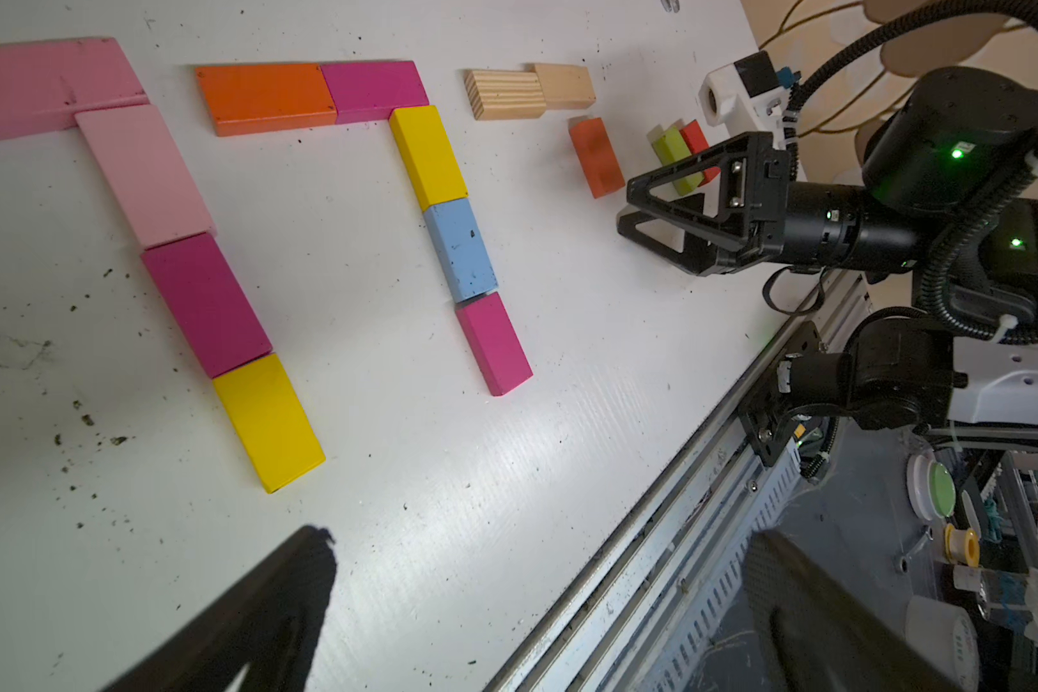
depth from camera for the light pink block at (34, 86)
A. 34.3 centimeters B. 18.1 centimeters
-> B.
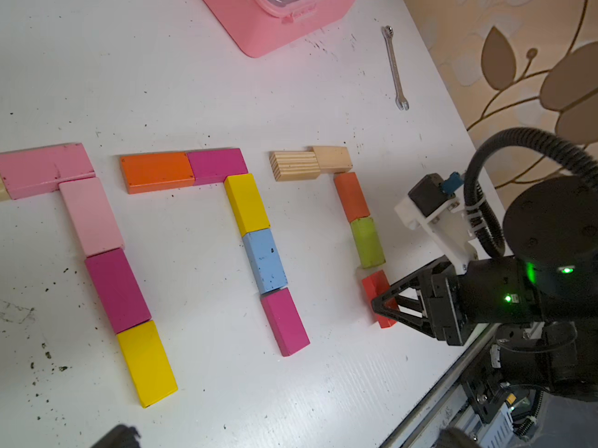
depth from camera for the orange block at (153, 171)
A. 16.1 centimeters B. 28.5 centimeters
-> B.
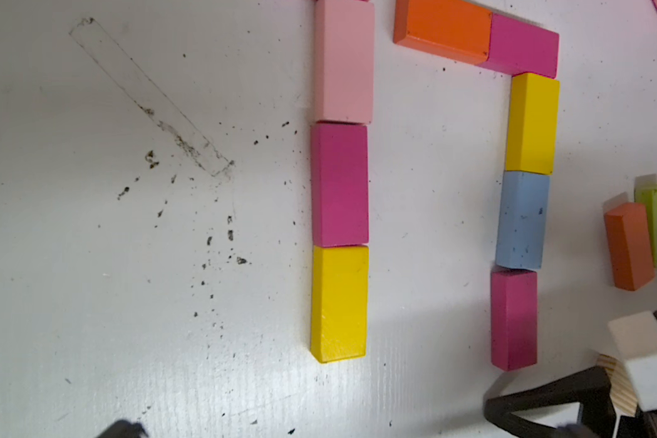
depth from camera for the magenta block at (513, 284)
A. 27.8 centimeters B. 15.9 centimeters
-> A.
